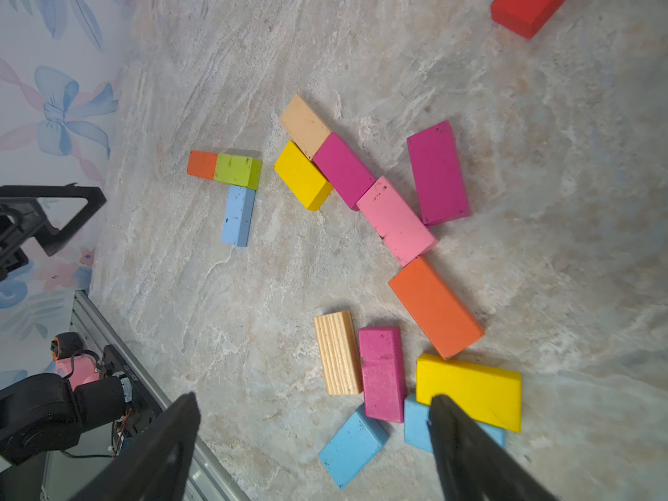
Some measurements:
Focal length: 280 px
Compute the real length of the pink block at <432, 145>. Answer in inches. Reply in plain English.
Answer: Best guess, 2.5 in.
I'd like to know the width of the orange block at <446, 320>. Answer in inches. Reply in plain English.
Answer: Somewhere near 1.2 in.
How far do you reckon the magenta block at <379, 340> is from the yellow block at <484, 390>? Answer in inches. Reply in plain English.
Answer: About 2.8 in.
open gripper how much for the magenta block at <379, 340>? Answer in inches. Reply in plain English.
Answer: Looks like 1.2 in.
